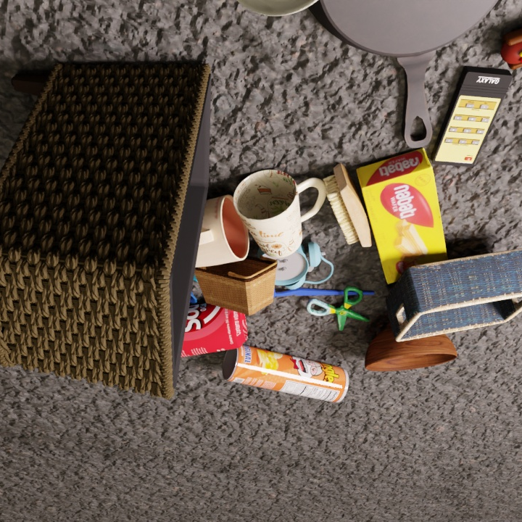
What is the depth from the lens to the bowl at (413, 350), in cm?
107.4
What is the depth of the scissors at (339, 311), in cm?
104.9
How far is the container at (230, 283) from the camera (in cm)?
89.2
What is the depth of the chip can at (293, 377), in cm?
112.7
